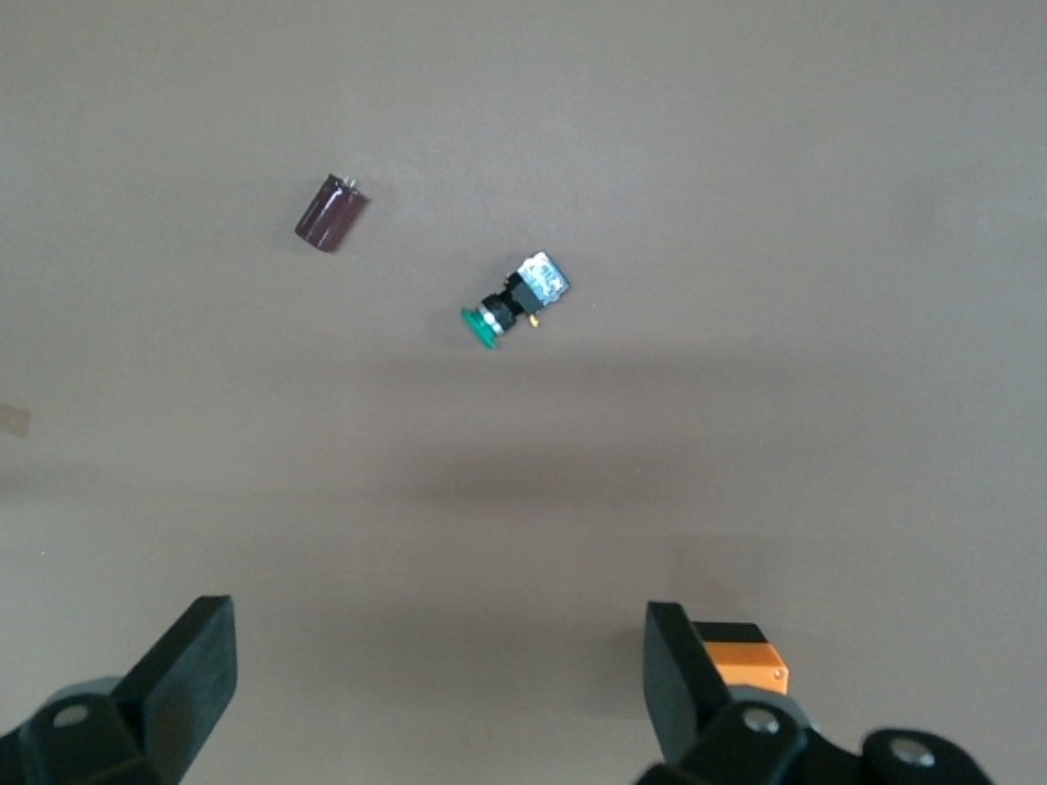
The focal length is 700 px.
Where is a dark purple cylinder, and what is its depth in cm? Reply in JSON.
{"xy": [336, 204], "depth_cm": 51.0}
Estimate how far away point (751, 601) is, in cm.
56.9
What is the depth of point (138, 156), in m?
0.53
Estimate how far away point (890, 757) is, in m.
0.10
